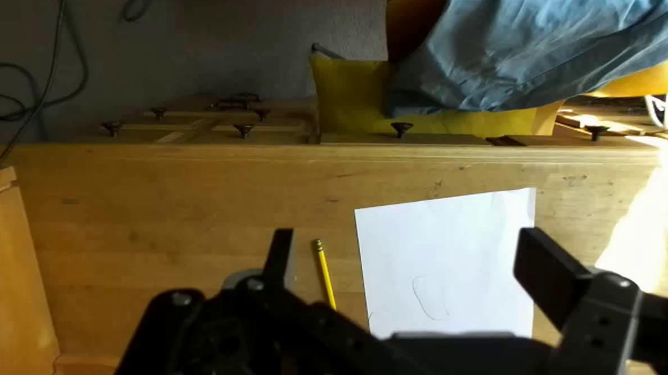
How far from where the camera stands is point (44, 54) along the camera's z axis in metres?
1.162

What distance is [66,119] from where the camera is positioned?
4.004 feet

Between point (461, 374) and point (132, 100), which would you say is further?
point (132, 100)

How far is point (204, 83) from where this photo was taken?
3.906ft

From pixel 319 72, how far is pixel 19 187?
39.4 centimetres

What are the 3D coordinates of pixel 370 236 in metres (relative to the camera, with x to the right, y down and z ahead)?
(0.046, 0.061, 0.511)

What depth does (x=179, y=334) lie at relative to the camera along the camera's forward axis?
0.094 meters

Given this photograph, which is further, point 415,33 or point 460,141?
point 460,141

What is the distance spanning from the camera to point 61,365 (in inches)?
22.41

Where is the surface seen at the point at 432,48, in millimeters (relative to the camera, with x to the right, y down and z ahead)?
(102, -145, 432)

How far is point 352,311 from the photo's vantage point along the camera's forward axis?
547 mm

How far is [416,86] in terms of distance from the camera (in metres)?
0.474

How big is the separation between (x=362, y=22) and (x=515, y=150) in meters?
0.797

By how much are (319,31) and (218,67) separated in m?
0.304

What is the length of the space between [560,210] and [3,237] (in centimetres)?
66.5

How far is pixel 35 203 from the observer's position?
19.71 inches

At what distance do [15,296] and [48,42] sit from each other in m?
0.939

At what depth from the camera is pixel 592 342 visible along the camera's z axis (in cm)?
8.5

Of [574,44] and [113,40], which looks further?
[113,40]

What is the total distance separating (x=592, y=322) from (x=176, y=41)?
125.7cm

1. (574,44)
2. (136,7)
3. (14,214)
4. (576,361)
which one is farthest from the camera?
(136,7)

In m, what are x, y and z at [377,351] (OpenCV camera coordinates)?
(0.009, 0.033, 0.082)

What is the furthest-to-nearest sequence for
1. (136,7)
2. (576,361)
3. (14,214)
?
(136,7), (14,214), (576,361)
